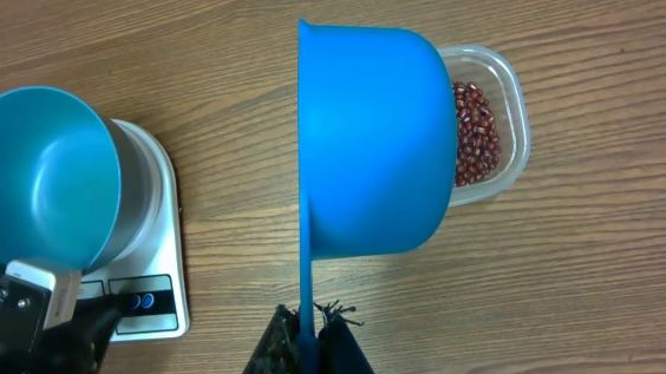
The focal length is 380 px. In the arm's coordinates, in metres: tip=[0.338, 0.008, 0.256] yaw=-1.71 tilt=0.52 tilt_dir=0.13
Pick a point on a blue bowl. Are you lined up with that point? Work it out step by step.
Blue bowl: pixel (40, 170)
Where the gripper would land: (362, 249)
Gap right in the picture ≈ -0.309 m
Gap up in the picture ≈ 0.073 m
Picture right, in the arm's axes = (cos(yaw), sin(yaw)) = (cos(-1.71), sin(-1.71)) = (-0.139, -0.990)
Picture up, in the arm's axes = (-sin(yaw), cos(yaw)) = (0.990, -0.139)
Move = gap right × picture right + gap up × picture up = -0.309 × (-0.139, -0.990) + 0.073 × (0.990, -0.139) = (0.115, 0.296) m
Target = tip + move = (0.338, 0.008) + (0.115, 0.296) = (0.453, 0.304) m
Length of the move = √(0.115² + 0.296²) = 0.318 m
Lined up (within 0.02 m)? 0.318 ≥ 0.02, so no
